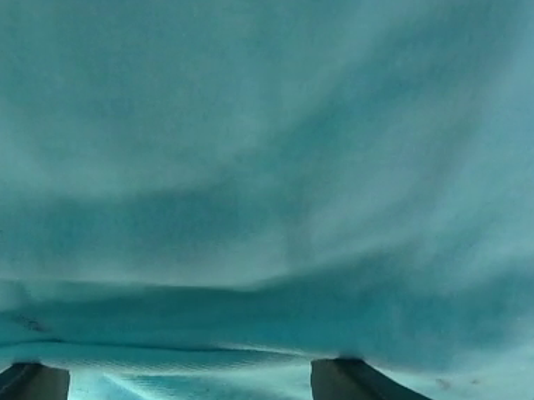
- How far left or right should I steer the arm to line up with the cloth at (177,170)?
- 0.1 centimetres to the left
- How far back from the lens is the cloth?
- 10.0 centimetres
